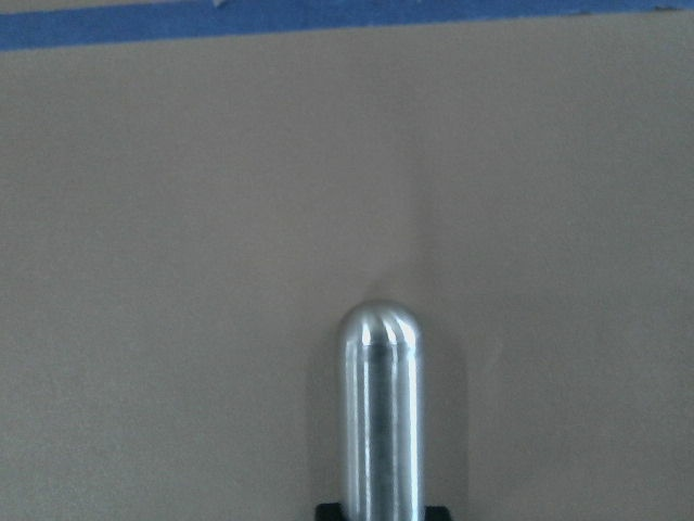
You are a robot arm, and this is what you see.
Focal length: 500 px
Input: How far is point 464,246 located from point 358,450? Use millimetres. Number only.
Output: 67
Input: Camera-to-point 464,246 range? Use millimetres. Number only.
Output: 148
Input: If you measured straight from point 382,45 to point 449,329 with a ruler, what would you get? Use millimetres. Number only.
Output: 84
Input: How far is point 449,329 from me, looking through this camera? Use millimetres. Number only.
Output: 152
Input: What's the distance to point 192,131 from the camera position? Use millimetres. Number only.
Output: 144
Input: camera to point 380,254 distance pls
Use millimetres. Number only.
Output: 149
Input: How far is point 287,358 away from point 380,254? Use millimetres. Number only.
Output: 43
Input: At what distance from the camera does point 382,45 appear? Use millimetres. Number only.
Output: 139
